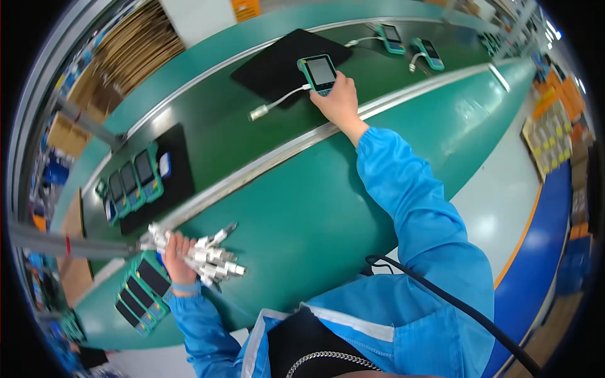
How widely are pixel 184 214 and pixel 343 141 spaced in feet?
1.412

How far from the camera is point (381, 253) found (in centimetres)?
38.5

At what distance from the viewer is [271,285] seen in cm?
37.5

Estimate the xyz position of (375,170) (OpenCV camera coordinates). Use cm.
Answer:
(13.9, -3.6, 36.0)

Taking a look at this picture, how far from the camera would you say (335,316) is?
0.209 meters

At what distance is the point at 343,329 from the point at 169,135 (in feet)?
2.102

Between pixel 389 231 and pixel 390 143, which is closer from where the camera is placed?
pixel 390 143

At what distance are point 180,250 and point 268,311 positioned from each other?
0.225 m

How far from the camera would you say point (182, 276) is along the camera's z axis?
0.333 m

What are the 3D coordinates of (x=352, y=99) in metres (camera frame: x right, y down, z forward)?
(0.109, -0.200, 0.397)

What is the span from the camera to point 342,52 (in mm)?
542

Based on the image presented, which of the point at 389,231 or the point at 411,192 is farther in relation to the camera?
the point at 389,231

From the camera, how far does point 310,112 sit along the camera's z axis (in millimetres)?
498

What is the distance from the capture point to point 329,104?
1.290 ft

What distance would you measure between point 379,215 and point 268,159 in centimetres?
27.9

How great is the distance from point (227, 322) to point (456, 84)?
1.036 meters

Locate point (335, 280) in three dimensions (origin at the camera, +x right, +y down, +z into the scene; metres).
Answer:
(0.067, 0.198, 0.380)

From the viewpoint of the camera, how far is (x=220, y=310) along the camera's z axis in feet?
1.154

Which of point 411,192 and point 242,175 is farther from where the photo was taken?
point 242,175

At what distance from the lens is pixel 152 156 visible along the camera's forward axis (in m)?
0.422

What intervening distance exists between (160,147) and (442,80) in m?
0.978
